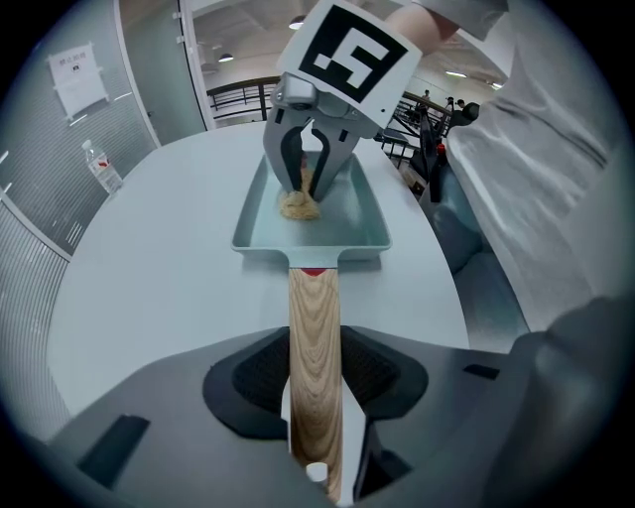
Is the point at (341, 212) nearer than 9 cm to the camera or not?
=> Nope
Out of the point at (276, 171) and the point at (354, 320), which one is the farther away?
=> The point at (276, 171)
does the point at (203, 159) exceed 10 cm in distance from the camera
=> Yep
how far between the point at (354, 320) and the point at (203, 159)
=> 47.1 cm
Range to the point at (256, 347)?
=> 6.4 cm
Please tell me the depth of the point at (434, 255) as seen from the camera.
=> 18.3 cm
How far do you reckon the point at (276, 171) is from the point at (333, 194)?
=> 9.8 cm
